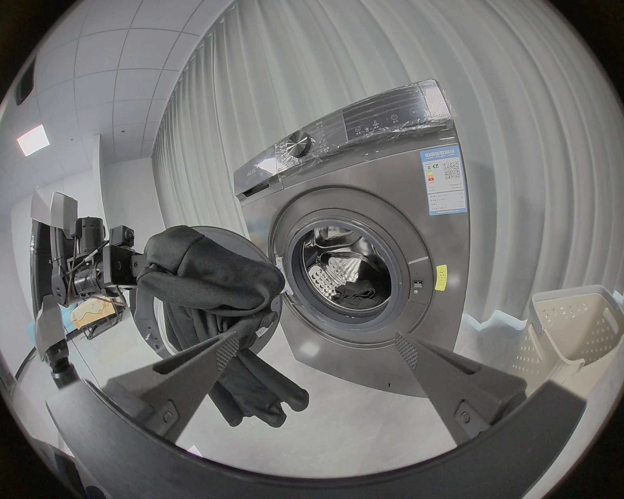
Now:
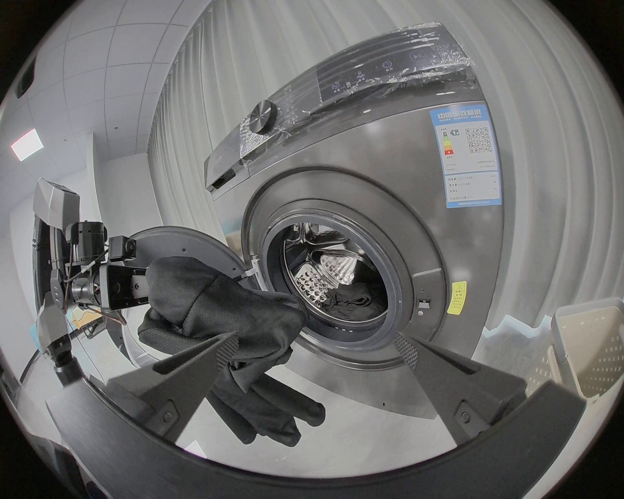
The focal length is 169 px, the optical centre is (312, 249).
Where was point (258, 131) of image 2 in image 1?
[296, 155]
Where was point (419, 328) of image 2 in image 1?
[415, 305]
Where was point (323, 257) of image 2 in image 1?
[330, 259]
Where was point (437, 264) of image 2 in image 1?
[425, 254]
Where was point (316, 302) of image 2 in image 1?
[327, 295]
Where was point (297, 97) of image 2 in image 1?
[328, 133]
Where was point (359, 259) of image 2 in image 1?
[363, 260]
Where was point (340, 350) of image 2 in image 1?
[347, 333]
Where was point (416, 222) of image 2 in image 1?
[409, 225]
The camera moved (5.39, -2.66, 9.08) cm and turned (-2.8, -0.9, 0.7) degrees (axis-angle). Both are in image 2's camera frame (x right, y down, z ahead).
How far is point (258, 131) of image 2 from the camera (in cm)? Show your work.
In image 1: (296, 155)
Lens distortion: too large to triangulate
Depth ≈ 23.0 cm
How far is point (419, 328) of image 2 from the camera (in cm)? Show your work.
In image 1: (415, 305)
Lens distortion: too large to triangulate
Depth ≈ 23.3 cm
